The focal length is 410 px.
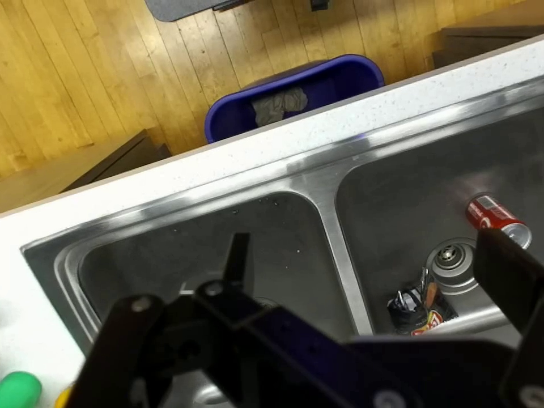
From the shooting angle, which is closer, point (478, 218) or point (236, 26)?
point (478, 218)

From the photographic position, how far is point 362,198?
0.675m

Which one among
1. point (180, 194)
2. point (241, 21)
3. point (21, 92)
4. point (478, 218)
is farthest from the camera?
point (21, 92)

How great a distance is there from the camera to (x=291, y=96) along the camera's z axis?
102.0cm

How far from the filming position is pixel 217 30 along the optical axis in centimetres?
125.8

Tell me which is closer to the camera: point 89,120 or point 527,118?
point 527,118

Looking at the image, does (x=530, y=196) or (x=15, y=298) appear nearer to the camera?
(x=15, y=298)

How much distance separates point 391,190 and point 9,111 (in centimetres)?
127.6

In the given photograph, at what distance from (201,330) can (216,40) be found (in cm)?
128.5

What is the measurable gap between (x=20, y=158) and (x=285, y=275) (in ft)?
3.720

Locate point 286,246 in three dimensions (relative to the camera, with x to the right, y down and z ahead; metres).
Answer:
(0.025, 0.073, 0.717)

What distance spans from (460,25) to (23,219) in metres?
1.129

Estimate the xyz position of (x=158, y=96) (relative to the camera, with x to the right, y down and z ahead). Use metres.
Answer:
(-0.363, -0.344, 1.334)

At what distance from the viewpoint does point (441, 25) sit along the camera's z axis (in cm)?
124.5

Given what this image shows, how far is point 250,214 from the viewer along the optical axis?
693 millimetres

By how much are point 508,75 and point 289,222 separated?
1.246 ft

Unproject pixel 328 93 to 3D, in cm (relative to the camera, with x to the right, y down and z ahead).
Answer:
(14.1, -27.2, 101.3)

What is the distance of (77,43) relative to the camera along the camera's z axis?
1276mm

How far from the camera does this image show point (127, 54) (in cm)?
128.5

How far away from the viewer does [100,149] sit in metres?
1.244

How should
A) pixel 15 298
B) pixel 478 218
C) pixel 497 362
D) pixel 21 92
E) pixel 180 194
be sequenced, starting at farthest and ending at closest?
pixel 21 92
pixel 478 218
pixel 15 298
pixel 180 194
pixel 497 362

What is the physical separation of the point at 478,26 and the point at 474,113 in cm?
62.0

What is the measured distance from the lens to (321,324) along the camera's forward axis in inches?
30.58
